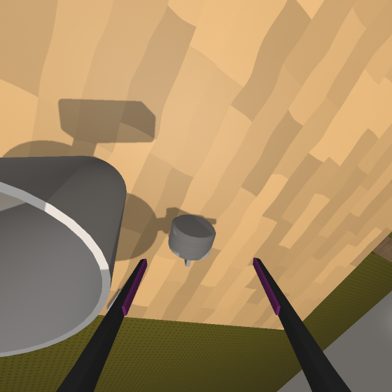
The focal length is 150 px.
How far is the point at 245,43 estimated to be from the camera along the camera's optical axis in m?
0.12

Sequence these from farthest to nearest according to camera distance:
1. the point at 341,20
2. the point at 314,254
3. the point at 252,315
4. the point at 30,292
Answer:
the point at 252,315
the point at 314,254
the point at 341,20
the point at 30,292

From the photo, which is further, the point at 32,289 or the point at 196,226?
the point at 196,226

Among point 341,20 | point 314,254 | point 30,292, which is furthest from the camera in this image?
point 314,254

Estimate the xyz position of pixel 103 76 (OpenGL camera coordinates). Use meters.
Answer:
(-0.066, 0.085, -0.108)

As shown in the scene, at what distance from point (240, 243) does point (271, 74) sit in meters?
0.18

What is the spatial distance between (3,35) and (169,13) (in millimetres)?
102

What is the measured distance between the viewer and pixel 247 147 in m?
0.15

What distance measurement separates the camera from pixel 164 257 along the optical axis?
0.18 m

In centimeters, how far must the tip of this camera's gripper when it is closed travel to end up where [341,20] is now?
22.8

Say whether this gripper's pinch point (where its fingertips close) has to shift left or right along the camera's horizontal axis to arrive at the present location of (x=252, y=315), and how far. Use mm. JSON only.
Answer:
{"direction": "right", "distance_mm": 99}

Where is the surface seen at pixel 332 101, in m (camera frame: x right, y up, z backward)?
(0.135, 0.093, -0.150)

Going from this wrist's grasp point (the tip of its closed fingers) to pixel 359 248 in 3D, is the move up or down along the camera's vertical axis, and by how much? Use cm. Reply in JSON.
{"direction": "down", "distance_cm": 3.7}

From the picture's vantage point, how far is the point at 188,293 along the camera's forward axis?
215 millimetres

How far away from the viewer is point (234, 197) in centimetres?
17.0

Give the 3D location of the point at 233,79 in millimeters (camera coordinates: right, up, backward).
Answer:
(31, 96, -126)

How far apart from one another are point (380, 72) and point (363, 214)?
181 millimetres

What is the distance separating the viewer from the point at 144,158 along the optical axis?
13.5 cm

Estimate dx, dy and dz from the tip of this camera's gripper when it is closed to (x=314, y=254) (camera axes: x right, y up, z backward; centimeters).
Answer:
(18.4, -4.2, -12.0)

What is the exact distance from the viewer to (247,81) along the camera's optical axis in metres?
0.13

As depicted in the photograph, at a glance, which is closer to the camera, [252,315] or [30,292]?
[30,292]

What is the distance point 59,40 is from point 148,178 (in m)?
0.10

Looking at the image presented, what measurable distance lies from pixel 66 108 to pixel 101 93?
1.09 inches

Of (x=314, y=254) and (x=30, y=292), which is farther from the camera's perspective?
(x=314, y=254)

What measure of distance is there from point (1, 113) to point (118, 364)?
2845 millimetres

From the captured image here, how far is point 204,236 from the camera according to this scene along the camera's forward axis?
0.435 ft

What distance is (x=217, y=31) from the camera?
0.367 feet
